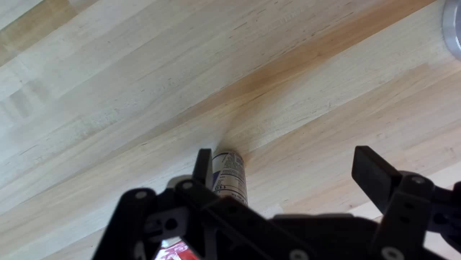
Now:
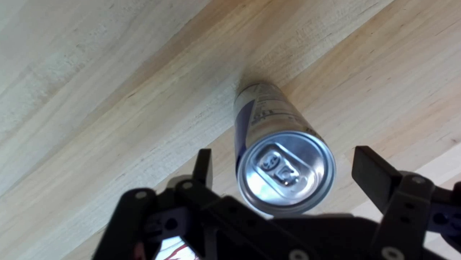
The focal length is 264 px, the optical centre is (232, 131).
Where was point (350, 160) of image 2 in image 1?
[282, 208]
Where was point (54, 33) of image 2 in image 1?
[101, 99]
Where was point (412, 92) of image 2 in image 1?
[326, 172]
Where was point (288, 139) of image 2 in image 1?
hidden
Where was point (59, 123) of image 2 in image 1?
[91, 154]
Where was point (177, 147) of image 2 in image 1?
[167, 182]
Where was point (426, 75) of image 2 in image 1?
[335, 163]
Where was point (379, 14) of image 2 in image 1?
[308, 123]
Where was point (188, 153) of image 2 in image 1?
hidden
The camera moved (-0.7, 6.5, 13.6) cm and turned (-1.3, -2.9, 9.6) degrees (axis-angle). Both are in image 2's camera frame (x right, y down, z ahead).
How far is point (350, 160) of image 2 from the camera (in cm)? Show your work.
Match in image 1: (282, 208)
Lens distortion: small
Without the rotation = (282, 208) rotated by (1.3, 2.9, -9.6) degrees = (307, 192)
Parallax in x = 307 - 350 = -43 px
Pixels from centre = 307 - 232 = 75 px
Depth = (focal length * move right - pixels from centre * move ahead) / parallax = (264 * (-0.7) - 75 * 13.6) / (-43) = (-184.8 - 1020) / (-43) = -1204.8 / (-43) = 28.0 cm
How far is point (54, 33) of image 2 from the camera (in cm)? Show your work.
Match in image 1: (101, 99)
Lens distortion: small
Without the rotation = (101, 99) rotated by (1.3, 2.9, -9.6) degrees = (113, 115)
Parallax in y = 115 - 33 = 82 px
Pixels from centre = 115 - 131 = -16 px
Depth = (focal length * move down - pixels from centre * move ahead) / parallax = (264 * 6.5 - (-16) * 13.6) / 82 = (1716 - (-217.6)) / 82 = 1933.6 / 82 = 23.6 cm
